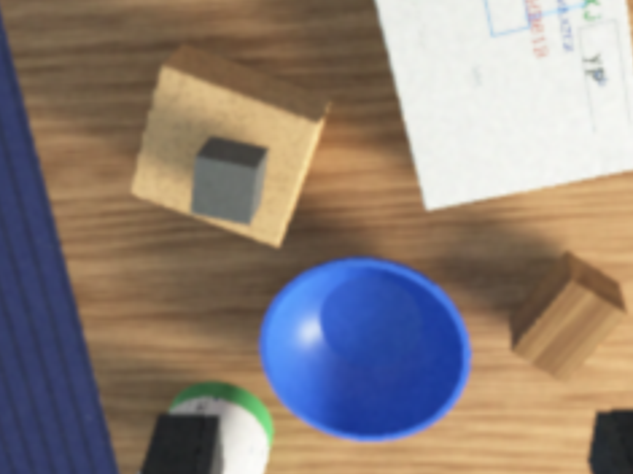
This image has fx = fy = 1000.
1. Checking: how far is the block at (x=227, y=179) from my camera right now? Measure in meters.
0.382 m
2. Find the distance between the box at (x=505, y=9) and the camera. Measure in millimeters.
368 mm
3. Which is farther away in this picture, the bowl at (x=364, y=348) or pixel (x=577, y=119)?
The bowl at (x=364, y=348)
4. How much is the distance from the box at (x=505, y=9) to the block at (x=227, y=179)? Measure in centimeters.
11.9 cm
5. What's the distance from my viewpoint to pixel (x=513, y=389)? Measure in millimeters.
470 mm
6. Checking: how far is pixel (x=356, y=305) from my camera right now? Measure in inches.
18.1 in
